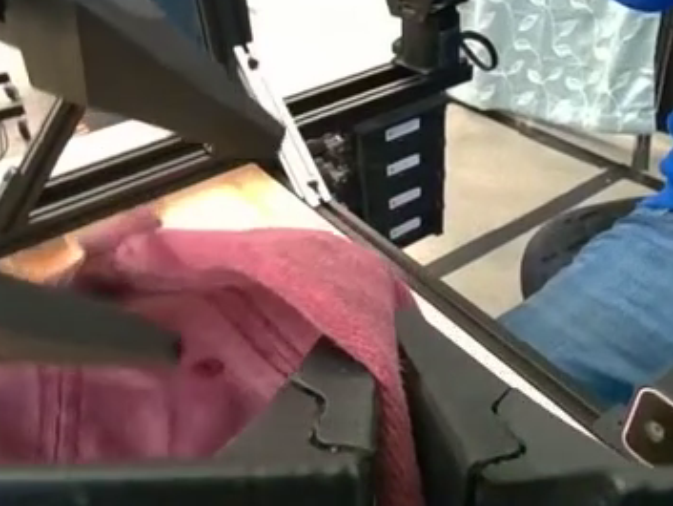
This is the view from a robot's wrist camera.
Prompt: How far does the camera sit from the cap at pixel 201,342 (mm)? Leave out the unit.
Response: 128

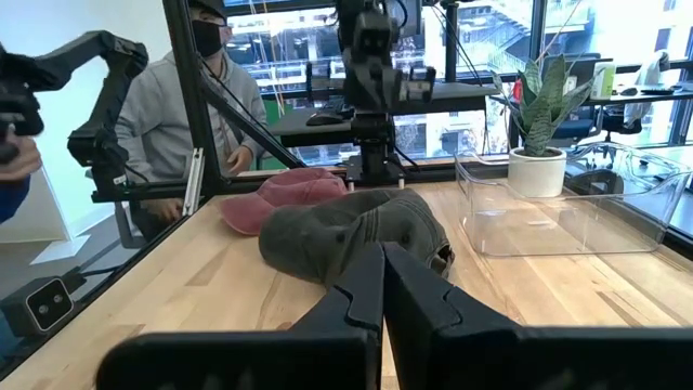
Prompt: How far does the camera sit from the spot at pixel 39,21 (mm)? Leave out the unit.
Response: 2127

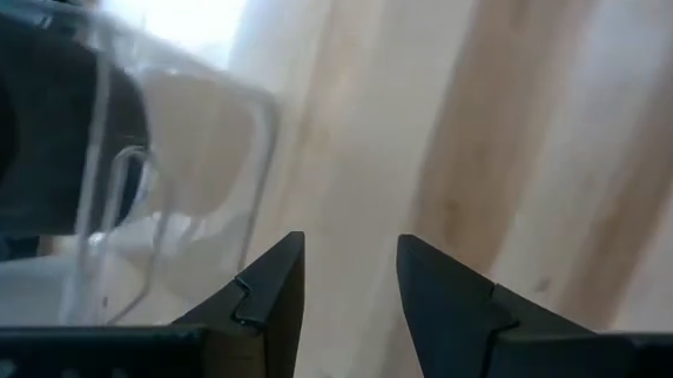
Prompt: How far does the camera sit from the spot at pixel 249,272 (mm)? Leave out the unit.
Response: 79

